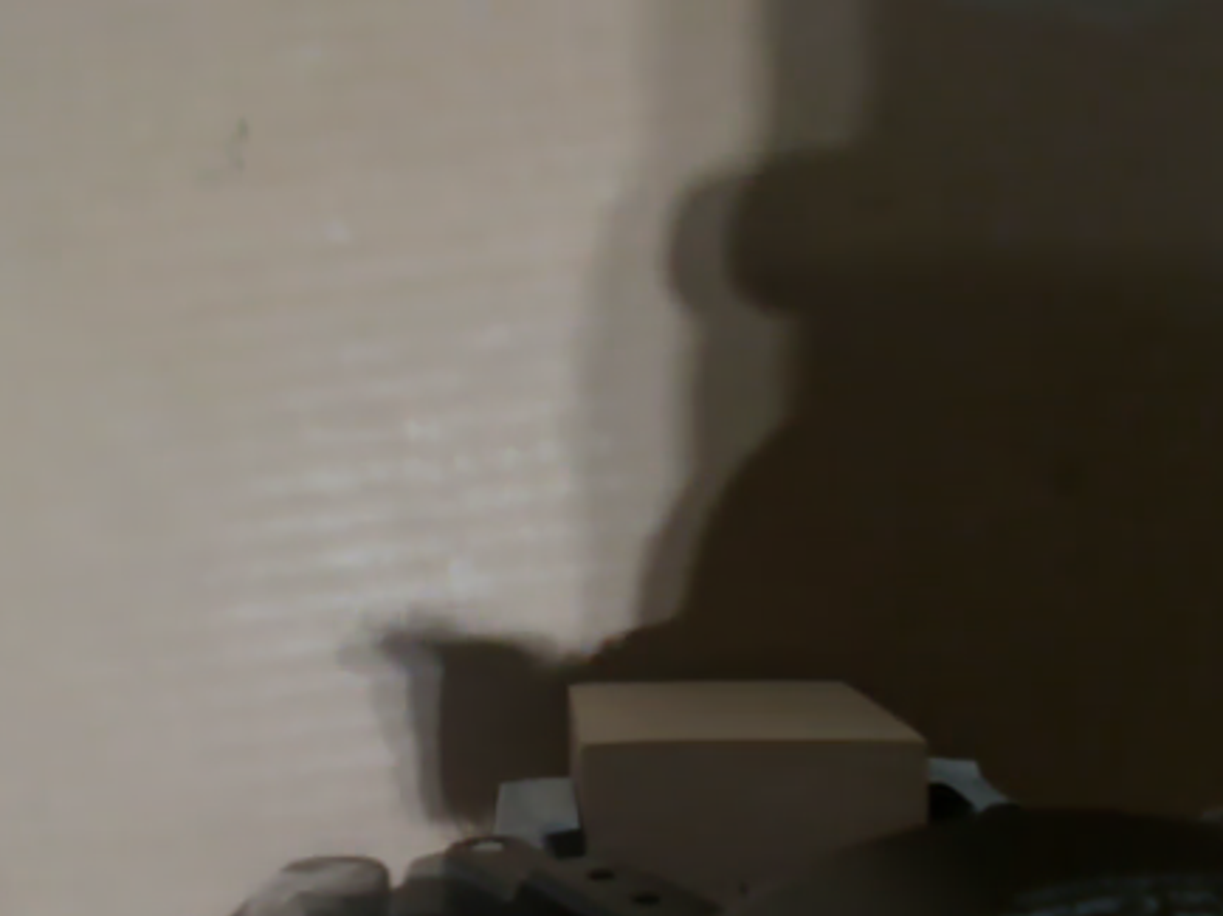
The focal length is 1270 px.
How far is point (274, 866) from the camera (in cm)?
24.8
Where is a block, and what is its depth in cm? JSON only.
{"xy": [745, 768], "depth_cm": 16.7}
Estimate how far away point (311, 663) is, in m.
0.24
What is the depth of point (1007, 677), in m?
0.24
